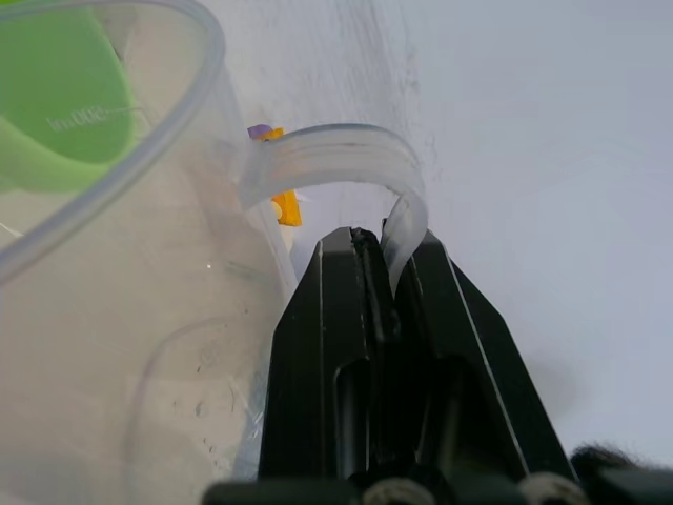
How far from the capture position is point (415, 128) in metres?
0.659

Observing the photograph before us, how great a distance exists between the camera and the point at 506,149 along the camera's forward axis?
609 millimetres

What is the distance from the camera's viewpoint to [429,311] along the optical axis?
62mm

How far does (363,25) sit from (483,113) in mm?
213

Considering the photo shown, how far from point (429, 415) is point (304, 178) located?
4.3 cm

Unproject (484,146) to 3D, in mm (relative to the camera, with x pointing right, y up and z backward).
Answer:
(225, 156, -627)

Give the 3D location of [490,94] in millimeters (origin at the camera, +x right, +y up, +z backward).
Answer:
(215, 216, -572)

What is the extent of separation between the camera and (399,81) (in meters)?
0.620

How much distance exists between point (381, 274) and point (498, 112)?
593 mm

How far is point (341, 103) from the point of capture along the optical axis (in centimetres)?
64.2

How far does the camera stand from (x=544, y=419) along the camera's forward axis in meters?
0.061

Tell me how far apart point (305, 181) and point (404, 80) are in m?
0.605

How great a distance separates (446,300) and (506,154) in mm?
616

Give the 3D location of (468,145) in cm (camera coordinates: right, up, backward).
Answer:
(20.6, 16.1, -64.2)

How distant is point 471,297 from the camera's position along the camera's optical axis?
2.54 inches

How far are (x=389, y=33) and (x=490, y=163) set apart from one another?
0.804 feet

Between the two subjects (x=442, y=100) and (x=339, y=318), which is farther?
(x=442, y=100)

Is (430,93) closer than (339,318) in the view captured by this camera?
No

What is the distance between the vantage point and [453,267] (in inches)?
2.96

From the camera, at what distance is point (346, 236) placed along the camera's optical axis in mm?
74
